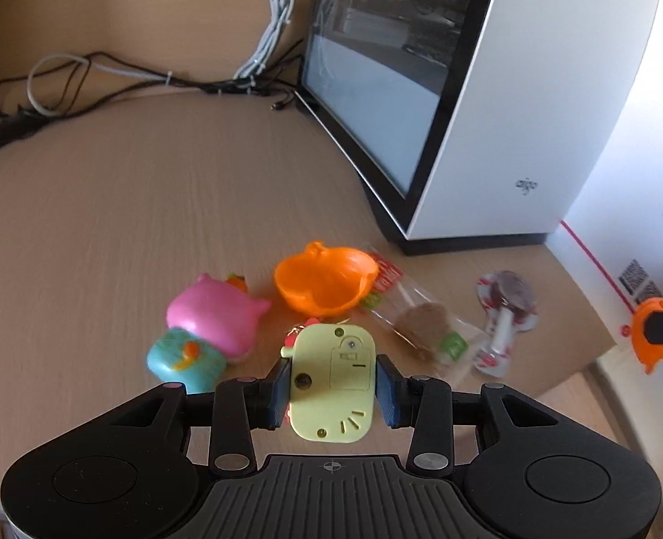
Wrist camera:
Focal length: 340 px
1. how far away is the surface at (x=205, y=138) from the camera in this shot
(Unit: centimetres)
I'd say 36.9 centimetres.
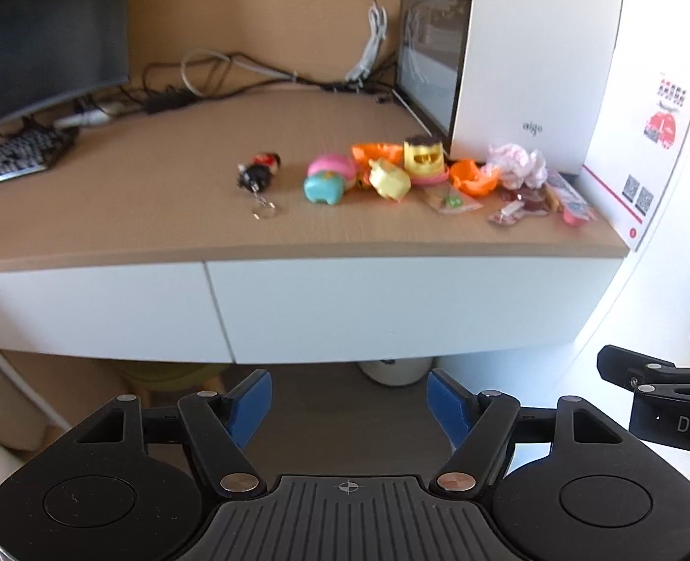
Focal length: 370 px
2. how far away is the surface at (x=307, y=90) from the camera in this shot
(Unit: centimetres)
I'd say 71.8 centimetres.
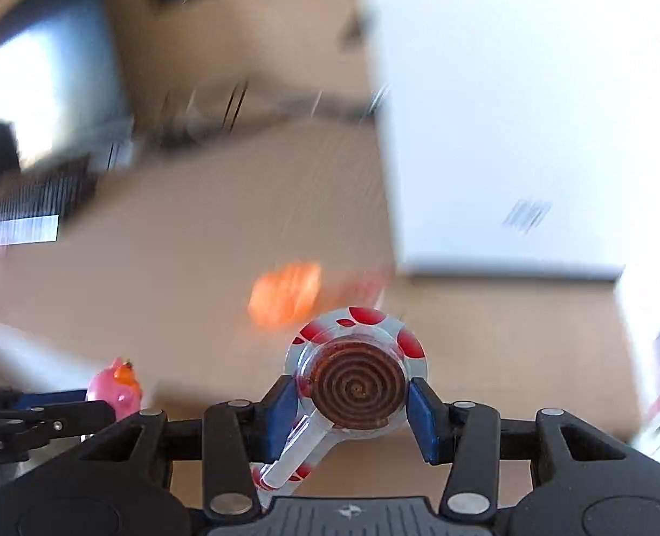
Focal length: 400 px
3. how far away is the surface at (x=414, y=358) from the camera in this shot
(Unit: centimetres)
I'd say 13.4 centimetres.
